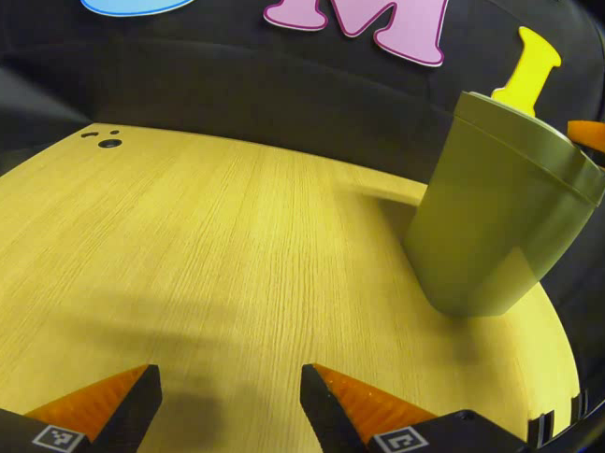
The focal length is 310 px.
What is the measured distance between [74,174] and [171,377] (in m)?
0.430

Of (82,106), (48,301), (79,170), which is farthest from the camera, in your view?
(82,106)

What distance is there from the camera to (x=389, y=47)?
468 millimetres

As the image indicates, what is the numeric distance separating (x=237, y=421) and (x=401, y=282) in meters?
0.294

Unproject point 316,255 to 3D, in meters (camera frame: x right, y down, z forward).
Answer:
(0.020, 0.043, 0.400)

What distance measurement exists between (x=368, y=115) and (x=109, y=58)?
562mm

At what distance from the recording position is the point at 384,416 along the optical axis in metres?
0.094

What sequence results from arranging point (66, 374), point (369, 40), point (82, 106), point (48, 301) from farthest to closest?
point (82, 106), point (369, 40), point (48, 301), point (66, 374)

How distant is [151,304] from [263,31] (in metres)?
0.548

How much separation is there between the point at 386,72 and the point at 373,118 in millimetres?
120

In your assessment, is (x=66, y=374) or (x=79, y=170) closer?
(x=66, y=374)

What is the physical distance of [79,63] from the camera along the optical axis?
0.424 metres

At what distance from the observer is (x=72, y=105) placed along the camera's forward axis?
49.9 centimetres

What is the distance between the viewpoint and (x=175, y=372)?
21.0 cm

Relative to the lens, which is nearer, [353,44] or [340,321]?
[340,321]

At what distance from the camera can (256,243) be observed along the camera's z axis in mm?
387

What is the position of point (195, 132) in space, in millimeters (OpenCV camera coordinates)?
(-229, -246, 612)

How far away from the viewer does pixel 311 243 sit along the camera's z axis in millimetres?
418

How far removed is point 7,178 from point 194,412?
537 mm

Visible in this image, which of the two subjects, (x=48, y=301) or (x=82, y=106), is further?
(x=82, y=106)

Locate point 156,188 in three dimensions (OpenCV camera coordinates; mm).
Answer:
(-228, -72, 431)

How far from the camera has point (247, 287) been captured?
12.58 inches

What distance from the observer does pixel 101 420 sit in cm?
6.8
